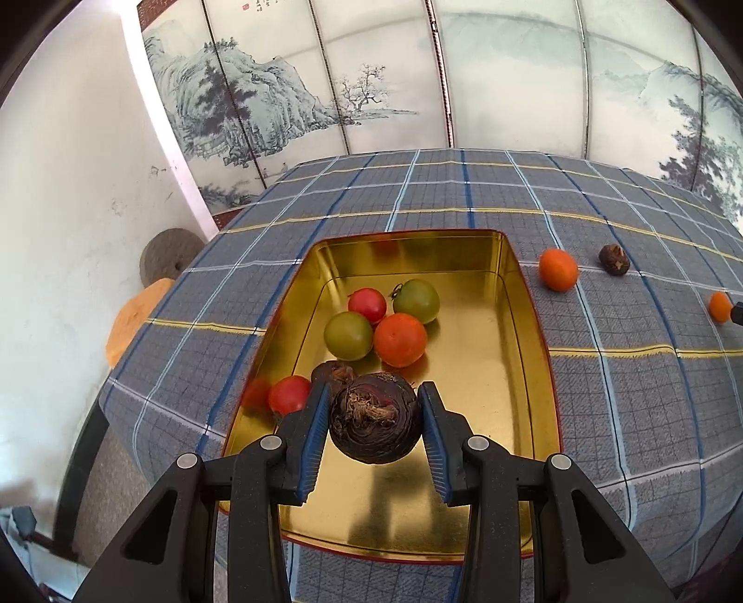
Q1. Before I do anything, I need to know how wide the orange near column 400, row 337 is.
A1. around 38 millimetres

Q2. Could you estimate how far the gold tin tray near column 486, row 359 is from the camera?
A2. around 199 millimetres

